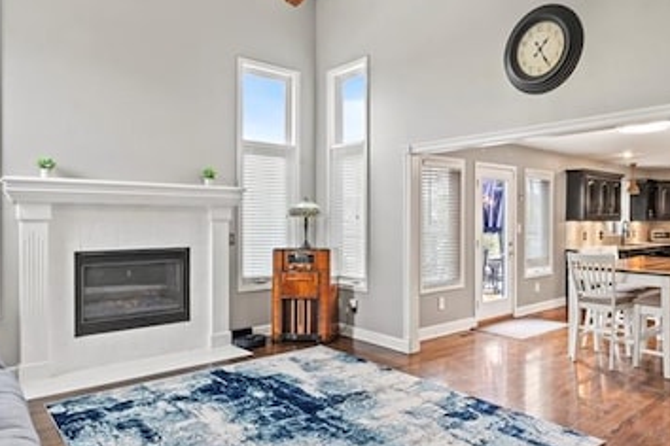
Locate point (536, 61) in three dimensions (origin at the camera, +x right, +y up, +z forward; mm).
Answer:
(1619, 1286, 3801)

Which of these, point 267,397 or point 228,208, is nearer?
point 267,397

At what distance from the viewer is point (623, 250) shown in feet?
26.8

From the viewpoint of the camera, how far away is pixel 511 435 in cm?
289

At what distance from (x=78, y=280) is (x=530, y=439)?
13.1 ft

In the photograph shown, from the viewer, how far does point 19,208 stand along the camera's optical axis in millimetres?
4494

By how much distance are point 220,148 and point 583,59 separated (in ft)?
12.2

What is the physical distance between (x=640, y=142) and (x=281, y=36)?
16.3ft

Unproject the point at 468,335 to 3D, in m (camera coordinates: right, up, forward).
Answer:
(1.60, -1.33, 5.67)

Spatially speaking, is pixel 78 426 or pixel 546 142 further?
pixel 546 142

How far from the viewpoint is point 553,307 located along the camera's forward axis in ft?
23.8

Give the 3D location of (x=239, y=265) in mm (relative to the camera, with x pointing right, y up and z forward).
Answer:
(-1001, -477, 5734)

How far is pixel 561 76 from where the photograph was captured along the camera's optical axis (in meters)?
3.57

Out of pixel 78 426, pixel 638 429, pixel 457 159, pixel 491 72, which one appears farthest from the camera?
pixel 457 159

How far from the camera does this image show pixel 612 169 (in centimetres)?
843

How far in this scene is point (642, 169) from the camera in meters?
9.15

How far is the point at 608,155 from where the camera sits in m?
7.53

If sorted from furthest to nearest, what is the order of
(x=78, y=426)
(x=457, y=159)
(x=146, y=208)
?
1. (x=457, y=159)
2. (x=146, y=208)
3. (x=78, y=426)

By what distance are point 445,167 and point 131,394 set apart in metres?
3.96

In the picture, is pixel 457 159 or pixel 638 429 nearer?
pixel 638 429

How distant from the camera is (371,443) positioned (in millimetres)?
2904

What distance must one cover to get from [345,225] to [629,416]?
3.58 m

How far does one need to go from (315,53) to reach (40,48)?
2.81m
